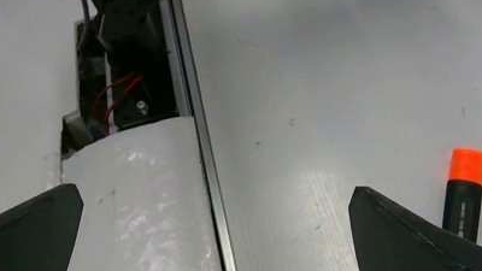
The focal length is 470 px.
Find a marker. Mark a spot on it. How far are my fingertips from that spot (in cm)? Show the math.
Where the fingertips would meet: at (212, 195), depth ≈ 14.9 cm
Marker: at (468, 161), depth ≈ 39.3 cm
Forward = object depth − fingertip depth = 39.3 − 14.9 = 24.4 cm
Right of the fingertips ≈ 20.4 cm
Down from the fingertips ≈ 0.3 cm
Total distance = √(forward² + right² + down²) = √(24.4² + 20.4² + 0.3²) = 31.8 cm
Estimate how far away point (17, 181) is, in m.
0.50
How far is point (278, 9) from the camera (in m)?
0.57
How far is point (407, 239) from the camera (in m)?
0.10
